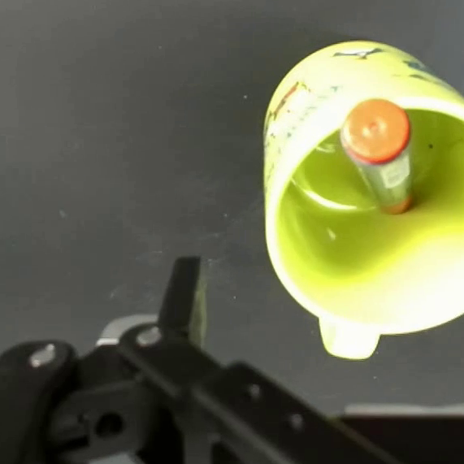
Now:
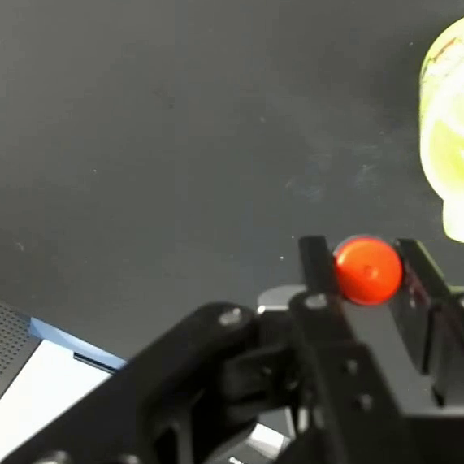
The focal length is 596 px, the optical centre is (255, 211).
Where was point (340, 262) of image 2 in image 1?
moved
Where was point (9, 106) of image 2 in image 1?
out of view
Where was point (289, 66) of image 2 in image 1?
[87, 138]
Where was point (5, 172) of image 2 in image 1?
out of view
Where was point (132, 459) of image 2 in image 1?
on the gripper
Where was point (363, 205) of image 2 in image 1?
[217, 310]
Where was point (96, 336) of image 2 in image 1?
out of view
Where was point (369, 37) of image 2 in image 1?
[189, 92]
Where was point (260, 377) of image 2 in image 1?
on the gripper
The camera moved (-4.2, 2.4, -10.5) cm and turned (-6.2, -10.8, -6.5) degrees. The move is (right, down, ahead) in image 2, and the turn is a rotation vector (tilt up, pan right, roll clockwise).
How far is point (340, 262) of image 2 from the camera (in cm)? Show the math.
Match in image 1: it moved, so can't triangulate
Depth ≈ 15.4 cm
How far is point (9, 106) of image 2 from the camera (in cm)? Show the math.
Match in image 1: out of view, so can't triangulate
Depth ≈ 45.6 cm
